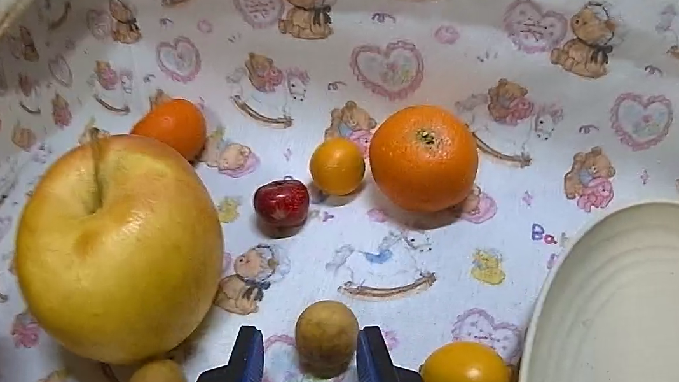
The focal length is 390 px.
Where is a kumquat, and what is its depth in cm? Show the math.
Pixel: (338, 165)
Edges: (336, 137), (336, 196)
Apparent size = 196 - 137 = 59 px
Real size ~ 2.9 cm
Depth = focal length * real size / apparent size = 390 * 2.9 / 59 = 19.2 cm
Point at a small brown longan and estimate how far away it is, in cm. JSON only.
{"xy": [325, 339], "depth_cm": 13.2}
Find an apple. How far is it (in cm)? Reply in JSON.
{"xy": [119, 247], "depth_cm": 10.9}
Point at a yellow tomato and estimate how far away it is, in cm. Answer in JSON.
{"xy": [465, 381], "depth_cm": 10.8}
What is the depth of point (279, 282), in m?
0.171
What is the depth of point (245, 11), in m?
0.178
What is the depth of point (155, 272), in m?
0.114
